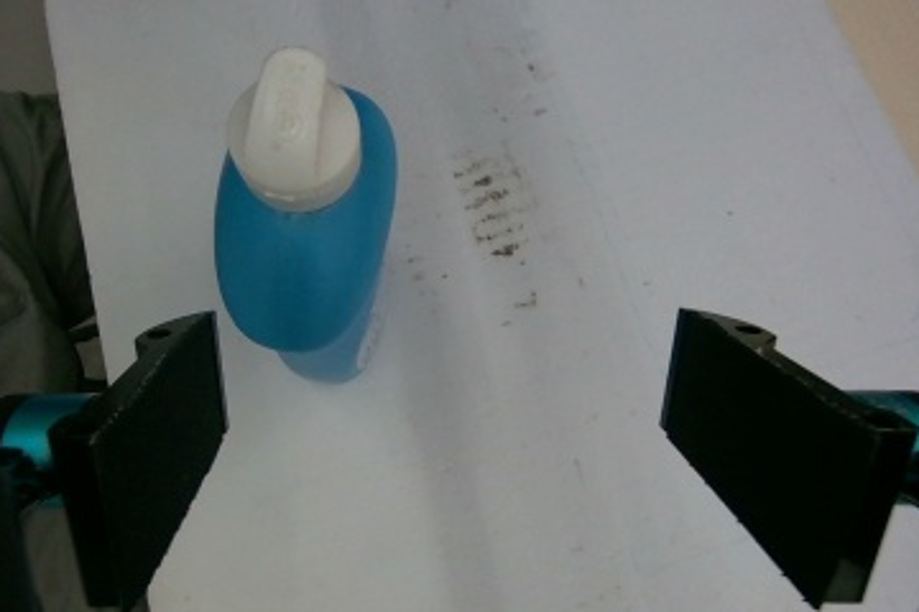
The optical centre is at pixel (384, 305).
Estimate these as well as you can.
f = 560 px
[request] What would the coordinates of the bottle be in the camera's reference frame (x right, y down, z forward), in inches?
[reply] (-0.7, -1.2, 5.2)
